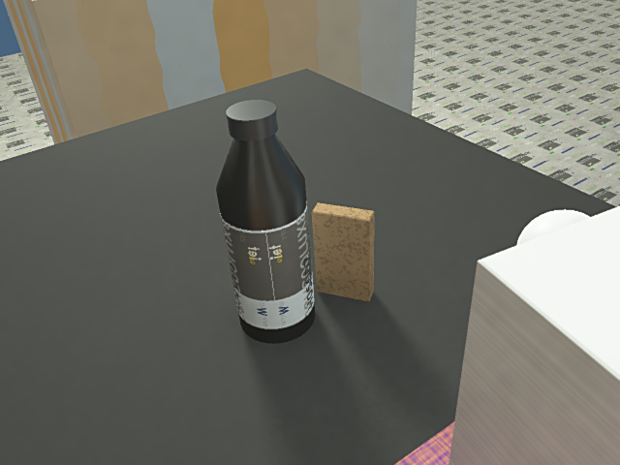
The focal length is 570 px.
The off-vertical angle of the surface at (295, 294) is 0 deg.
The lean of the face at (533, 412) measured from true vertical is 0 deg.
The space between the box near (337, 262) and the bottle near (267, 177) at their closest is 1.0 cm.
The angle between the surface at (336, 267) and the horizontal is 90 deg.
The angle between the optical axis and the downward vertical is 54 deg.
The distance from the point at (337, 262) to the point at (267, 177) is 11.3 cm.
